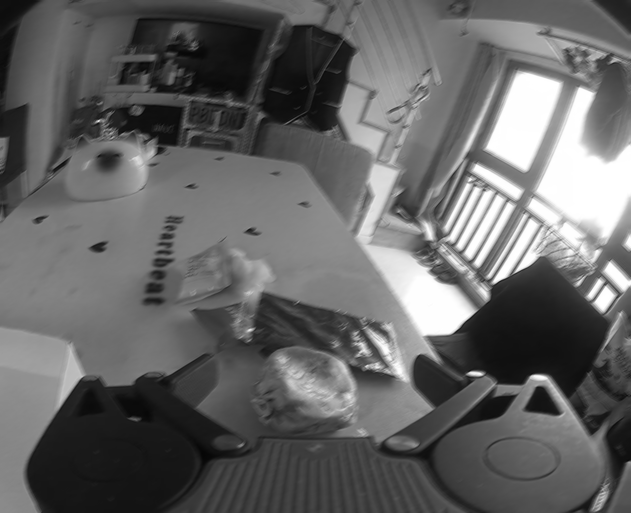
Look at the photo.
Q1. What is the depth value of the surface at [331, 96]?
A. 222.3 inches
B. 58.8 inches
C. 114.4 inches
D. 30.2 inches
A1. B. 58.8 inches

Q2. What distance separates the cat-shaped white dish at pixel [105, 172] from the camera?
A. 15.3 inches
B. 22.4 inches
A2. A. 15.3 inches

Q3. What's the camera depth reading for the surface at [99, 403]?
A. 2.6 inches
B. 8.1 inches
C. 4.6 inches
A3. A. 2.6 inches

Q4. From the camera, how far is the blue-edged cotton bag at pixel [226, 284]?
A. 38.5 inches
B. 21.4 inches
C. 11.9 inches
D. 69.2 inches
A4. C. 11.9 inches

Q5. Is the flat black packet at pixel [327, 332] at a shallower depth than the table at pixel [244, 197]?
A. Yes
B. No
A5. A. Yes

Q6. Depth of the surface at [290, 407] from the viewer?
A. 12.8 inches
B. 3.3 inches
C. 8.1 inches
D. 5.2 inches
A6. C. 8.1 inches

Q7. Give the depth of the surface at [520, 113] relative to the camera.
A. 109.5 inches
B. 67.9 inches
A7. B. 67.9 inches

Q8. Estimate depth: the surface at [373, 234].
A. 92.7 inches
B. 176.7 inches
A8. A. 92.7 inches

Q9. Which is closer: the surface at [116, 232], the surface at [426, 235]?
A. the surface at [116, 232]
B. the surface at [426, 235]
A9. A. the surface at [116, 232]

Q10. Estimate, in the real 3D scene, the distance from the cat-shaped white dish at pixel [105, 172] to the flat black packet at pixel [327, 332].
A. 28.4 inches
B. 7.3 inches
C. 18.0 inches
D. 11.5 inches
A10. C. 18.0 inches

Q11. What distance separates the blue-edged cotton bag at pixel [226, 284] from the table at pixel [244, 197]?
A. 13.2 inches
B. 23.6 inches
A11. A. 13.2 inches

